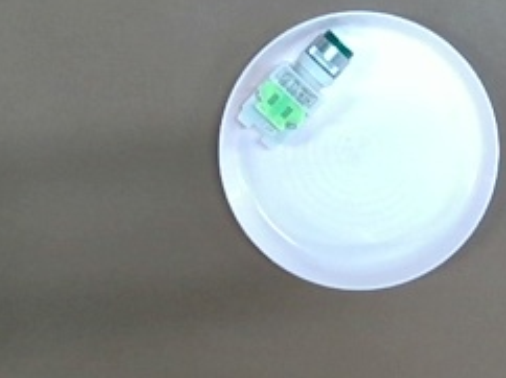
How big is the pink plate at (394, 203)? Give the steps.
True size ~ 18.5 cm
Edges: (259, 51), (457, 249)
Size in the image = sqrt((457 - 259)**2 + (249 - 51)**2) = 280 px
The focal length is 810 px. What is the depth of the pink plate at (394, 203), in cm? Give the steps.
Depth = focal length * true size / size in the image = 810 * 18.5 / 280 = 53.5 cm
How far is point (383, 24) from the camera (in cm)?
52.4
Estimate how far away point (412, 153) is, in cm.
54.9
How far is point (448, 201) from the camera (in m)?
0.554
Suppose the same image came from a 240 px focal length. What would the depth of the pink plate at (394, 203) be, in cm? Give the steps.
Depth = focal length * true size / size in the image = 240 * 18.5 / 280 = 15.9 cm
